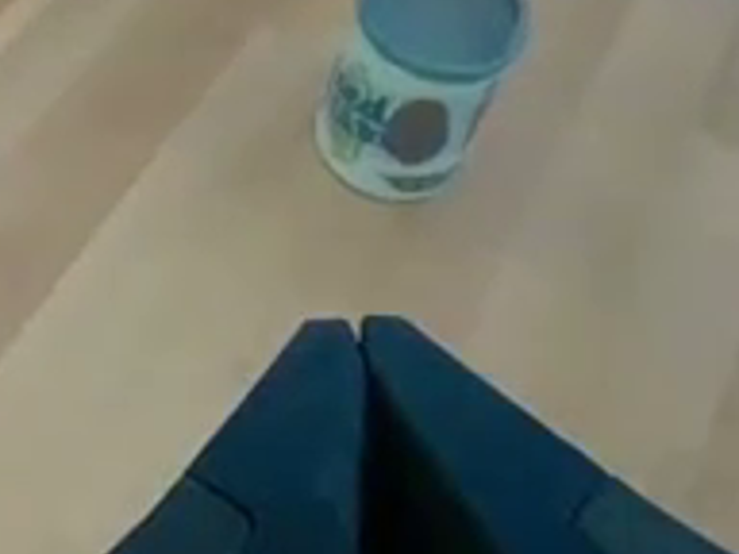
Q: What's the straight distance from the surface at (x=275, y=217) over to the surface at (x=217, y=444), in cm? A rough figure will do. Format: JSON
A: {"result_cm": 41}
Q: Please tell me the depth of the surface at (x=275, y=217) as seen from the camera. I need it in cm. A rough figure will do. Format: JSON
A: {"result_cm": 49}
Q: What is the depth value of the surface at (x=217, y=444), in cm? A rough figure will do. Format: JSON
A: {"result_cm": 8}
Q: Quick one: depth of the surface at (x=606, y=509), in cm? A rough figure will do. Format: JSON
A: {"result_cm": 7}
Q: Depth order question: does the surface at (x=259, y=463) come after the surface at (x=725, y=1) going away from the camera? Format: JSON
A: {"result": false}
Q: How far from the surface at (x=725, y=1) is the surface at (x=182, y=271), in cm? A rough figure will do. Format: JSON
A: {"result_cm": 31}
